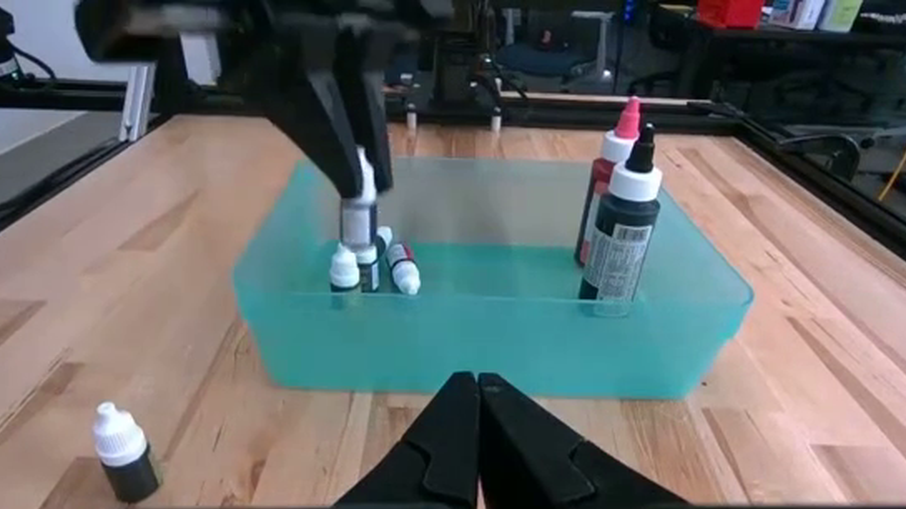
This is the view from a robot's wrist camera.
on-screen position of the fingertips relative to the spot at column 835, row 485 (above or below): above
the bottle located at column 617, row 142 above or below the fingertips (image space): above
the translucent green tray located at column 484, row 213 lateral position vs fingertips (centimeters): right 3.2
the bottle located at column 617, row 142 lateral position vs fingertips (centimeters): right 11.2
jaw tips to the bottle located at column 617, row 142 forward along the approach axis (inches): 10.5
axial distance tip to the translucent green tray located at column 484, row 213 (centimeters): 31.2
